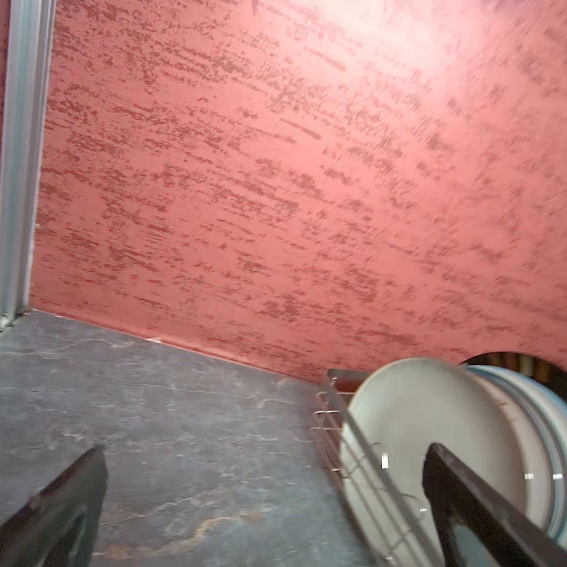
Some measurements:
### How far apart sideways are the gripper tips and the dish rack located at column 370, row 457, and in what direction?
11.2 centimetres right

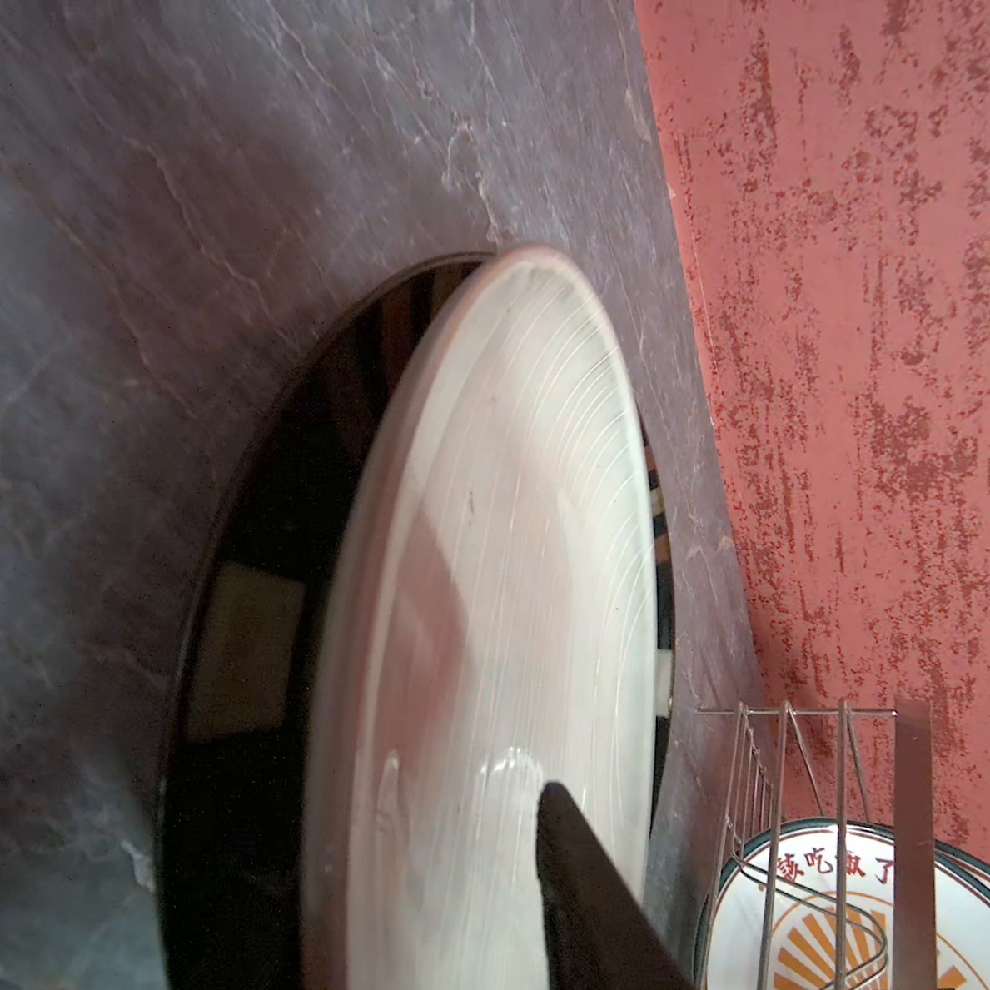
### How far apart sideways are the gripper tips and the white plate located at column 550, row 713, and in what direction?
3.7 centimetres right

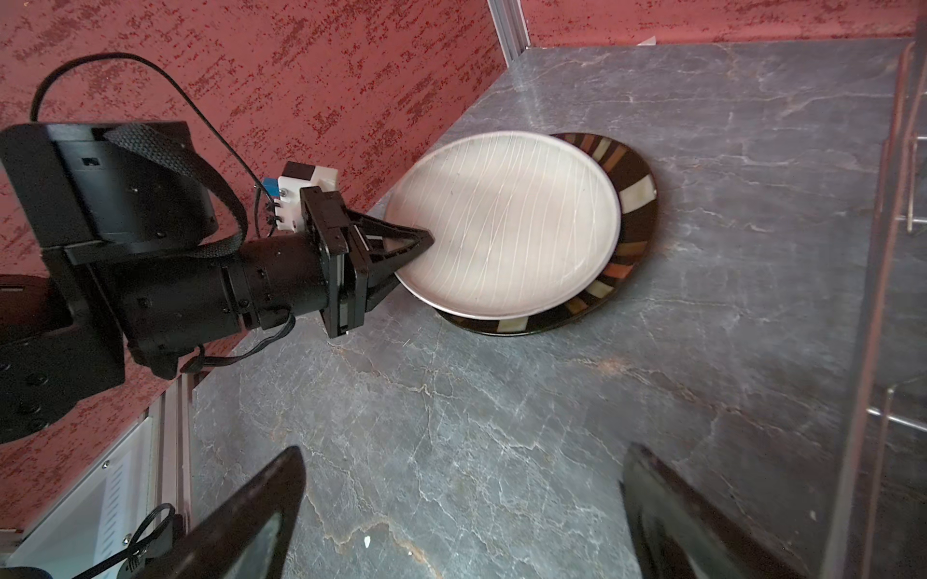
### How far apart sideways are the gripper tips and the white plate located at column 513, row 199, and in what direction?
5.7 centimetres right

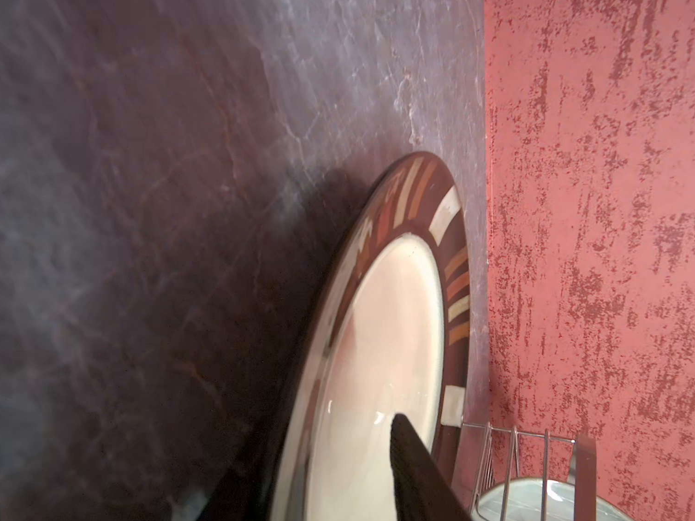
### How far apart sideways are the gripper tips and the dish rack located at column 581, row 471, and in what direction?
21.3 centimetres right

